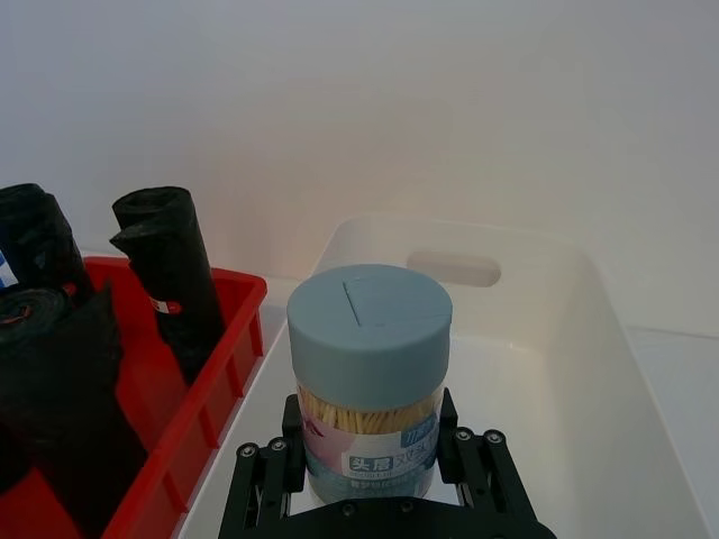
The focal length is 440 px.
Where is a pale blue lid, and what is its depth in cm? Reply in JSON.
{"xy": [367, 325], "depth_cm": 11.2}
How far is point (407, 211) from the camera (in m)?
0.414
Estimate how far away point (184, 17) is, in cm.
35.6
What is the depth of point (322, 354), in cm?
10.8
